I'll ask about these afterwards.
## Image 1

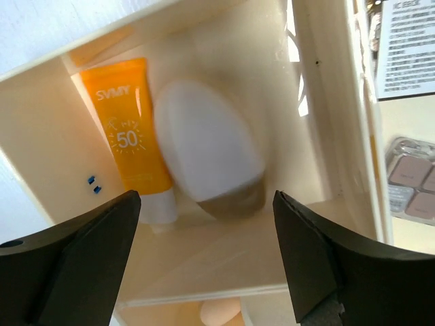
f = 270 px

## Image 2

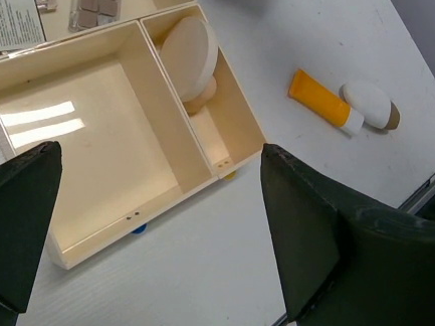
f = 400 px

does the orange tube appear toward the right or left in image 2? Right
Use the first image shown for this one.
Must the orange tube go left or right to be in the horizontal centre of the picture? Right
